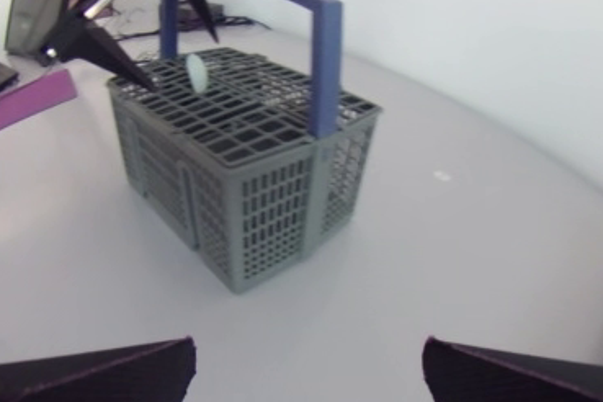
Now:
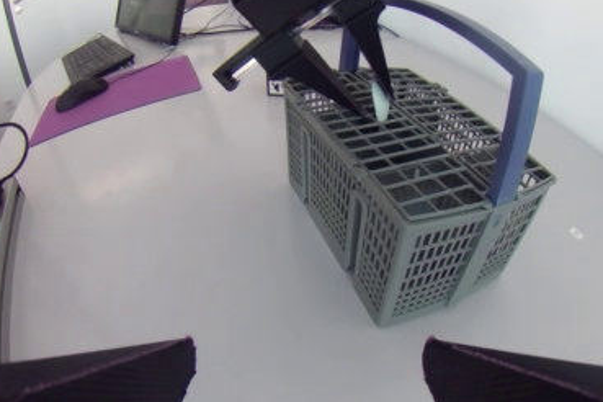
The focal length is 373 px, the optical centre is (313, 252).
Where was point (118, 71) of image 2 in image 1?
[4, 90]
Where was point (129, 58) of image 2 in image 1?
[14, 76]
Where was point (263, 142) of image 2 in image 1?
hidden
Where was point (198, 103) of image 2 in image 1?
[73, 110]
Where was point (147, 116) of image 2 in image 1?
[27, 129]
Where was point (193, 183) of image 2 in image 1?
[65, 182]
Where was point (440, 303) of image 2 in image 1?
[293, 256]
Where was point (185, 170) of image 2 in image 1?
[58, 171]
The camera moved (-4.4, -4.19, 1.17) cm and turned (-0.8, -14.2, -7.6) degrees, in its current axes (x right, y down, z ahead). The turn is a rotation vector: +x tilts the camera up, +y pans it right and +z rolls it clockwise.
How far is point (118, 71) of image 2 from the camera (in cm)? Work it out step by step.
Match in image 1: (4, 90)
Lens distortion: too large to triangulate
Depth: about 72.1 cm
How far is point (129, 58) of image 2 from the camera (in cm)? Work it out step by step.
Match in image 1: (14, 76)
Lens distortion: too large to triangulate
Depth: about 72.7 cm
